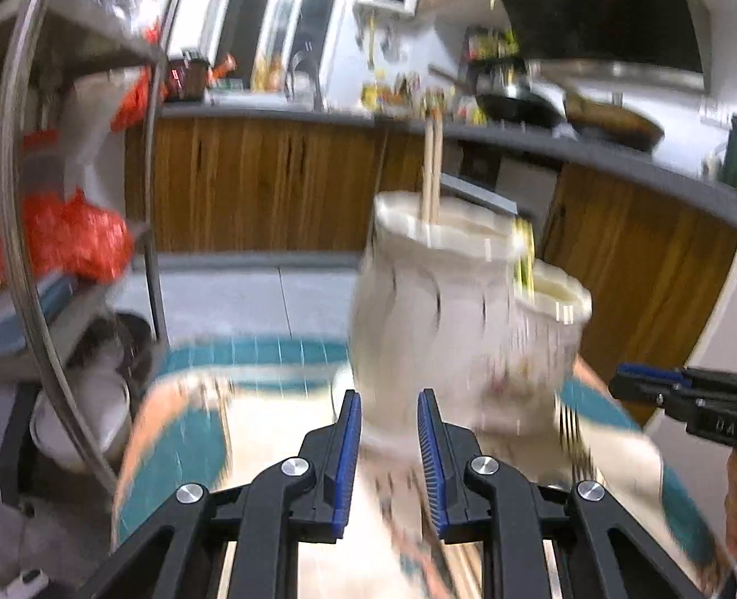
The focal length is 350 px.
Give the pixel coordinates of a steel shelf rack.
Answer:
[13, 185]

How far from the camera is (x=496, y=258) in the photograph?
14.8 centimetres

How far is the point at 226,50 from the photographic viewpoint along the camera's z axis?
5.159 feet

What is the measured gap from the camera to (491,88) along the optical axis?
39.28 inches

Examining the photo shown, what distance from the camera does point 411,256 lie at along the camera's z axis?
15.8 centimetres

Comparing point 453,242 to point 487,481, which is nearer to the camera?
point 487,481

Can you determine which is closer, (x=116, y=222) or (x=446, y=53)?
(x=116, y=222)

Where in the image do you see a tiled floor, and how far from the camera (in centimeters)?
(256,303), 138.1 centimeters

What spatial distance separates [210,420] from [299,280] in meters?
1.44

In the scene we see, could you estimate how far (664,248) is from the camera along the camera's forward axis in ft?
1.31

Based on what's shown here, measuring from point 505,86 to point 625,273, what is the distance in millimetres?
867

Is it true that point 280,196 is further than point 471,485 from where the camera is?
Yes

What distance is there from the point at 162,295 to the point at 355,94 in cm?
152.7

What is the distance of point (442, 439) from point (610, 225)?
0.61 metres

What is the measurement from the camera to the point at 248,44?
1.59 meters

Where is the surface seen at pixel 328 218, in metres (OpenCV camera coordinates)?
(-0.195, -0.388, 1.626)

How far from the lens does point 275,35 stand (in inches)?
63.78

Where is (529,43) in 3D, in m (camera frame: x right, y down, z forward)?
(0.680, -1.141, 1.089)

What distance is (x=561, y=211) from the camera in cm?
61.8
